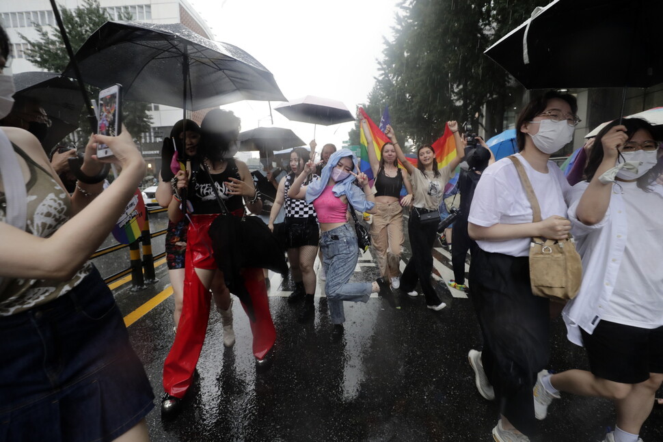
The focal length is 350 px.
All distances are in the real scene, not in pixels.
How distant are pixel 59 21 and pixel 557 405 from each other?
11.9ft

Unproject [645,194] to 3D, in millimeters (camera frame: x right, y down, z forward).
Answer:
(1770, -150, 1944)

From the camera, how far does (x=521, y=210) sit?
201 centimetres

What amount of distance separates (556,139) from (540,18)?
2.24 ft

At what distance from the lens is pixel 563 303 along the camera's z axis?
201 cm

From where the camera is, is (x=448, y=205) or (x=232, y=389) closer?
(x=232, y=389)

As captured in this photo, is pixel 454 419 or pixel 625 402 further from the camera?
pixel 454 419

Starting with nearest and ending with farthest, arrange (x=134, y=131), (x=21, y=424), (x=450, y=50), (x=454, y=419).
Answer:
(x=21, y=424) < (x=454, y=419) < (x=450, y=50) < (x=134, y=131)

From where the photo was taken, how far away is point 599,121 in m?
12.4

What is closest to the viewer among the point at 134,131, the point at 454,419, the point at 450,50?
the point at 454,419

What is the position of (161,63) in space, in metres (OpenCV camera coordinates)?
(-1.59, -1.47, 3.22)

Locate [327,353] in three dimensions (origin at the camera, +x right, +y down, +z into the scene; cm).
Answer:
(-4, 129, 335)

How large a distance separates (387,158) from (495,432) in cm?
348

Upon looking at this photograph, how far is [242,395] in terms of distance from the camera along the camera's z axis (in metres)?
2.71

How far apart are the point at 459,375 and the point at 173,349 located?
2.34 meters

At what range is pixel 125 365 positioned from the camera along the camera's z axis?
132 centimetres

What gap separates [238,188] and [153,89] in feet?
5.17

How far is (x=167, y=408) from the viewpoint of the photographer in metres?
2.44

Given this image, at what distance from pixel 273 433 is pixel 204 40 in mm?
2756

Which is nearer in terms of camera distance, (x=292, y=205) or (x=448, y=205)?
(x=292, y=205)

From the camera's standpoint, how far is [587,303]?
1.95 metres

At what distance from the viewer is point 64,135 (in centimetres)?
345

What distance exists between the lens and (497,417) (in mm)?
2445
